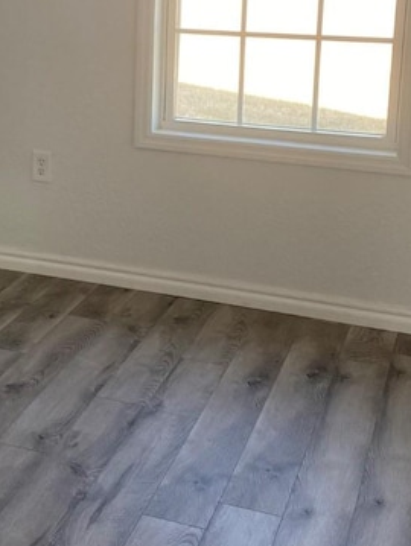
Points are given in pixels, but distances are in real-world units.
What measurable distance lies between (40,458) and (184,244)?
1.26m

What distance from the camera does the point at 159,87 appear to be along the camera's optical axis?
3.49m

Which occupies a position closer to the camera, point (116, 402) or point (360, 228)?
point (116, 402)

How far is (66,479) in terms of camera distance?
8.12ft

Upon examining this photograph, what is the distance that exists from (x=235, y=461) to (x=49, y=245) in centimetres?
146

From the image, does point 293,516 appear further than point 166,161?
No

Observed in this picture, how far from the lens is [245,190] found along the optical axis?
347 centimetres

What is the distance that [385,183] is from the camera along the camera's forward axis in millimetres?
3318

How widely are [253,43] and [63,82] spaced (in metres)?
0.76

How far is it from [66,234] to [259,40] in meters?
1.10

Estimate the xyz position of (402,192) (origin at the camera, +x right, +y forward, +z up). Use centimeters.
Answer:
(69, 332, 29)

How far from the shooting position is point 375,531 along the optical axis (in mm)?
2387

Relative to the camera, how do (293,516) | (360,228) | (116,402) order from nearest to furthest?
(293,516)
(116,402)
(360,228)

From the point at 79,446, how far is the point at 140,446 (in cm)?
17

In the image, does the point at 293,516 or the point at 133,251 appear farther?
the point at 133,251

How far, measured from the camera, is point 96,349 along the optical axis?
10.4 ft

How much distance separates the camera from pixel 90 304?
3.51 meters

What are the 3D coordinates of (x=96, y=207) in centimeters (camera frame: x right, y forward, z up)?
(-43, 364, 26)

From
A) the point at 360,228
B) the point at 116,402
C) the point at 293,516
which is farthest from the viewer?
the point at 360,228

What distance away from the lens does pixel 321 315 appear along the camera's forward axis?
3523 mm

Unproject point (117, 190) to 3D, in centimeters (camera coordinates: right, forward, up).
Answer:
(-34, 360, 32)

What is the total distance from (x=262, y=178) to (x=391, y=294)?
615 mm

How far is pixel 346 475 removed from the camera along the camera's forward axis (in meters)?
2.60
